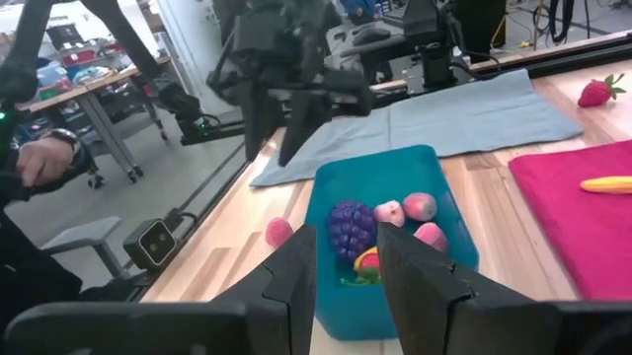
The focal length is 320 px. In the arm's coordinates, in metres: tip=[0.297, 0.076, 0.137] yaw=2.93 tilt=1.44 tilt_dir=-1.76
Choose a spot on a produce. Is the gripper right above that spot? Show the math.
Produce: at (389, 211)
Going straight down, the gripper lands: below the picture
Error right in the picture ≈ 0.034 m
Error up in the picture ≈ 0.182 m
Picture right, in the arm's axes = (cos(yaw), sin(yaw)) = (cos(2.93), sin(2.93)) = (-0.978, 0.210)
Picture up, in the arm's axes = (-sin(yaw), cos(yaw)) = (-0.210, -0.978)
Move = error right × picture right + error up × picture up = 0.034 × (-0.978, 0.210) + 0.182 × (-0.210, -0.978) = (-0.071, -0.171) m
Goal = tip + move = (0.297, 0.076) + (-0.071, -0.171) = (0.226, -0.095) m
Distance to move = √((-0.071)² + (-0.171)²) = 0.185 m
Lined up (within 0.02 m)? 0.185 ≥ 0.02, so no
